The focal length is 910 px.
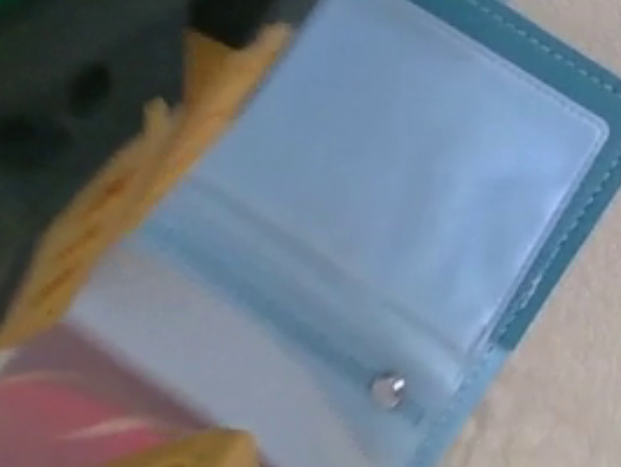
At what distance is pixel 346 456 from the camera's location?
0.18 metres

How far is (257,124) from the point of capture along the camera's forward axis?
0.19 metres

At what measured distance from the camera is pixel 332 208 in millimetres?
185

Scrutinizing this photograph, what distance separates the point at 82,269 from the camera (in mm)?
128

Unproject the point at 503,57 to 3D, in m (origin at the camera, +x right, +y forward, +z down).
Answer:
(0.039, 0.181, -0.036)

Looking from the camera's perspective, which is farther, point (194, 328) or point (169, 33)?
point (194, 328)

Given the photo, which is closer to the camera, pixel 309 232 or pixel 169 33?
pixel 169 33

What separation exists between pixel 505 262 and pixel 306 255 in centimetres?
4.0

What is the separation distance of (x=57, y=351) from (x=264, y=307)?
43mm

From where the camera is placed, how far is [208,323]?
0.19 meters

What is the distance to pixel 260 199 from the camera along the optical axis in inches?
7.40

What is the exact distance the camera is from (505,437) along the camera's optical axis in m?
0.18

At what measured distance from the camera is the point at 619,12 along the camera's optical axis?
0.594 feet

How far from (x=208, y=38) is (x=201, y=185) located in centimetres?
7.4

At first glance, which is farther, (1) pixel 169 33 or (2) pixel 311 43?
(2) pixel 311 43

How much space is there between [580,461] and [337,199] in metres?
0.07

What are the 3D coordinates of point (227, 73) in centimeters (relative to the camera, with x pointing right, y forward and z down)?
(-1.1, 12.3, -2.2)

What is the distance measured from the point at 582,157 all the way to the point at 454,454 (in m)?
0.06

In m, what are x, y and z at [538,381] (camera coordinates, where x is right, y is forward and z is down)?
(0.045, 0.181, 0.029)

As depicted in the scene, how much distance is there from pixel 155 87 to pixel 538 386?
0.374 feet

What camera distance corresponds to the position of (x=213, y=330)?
0.19m
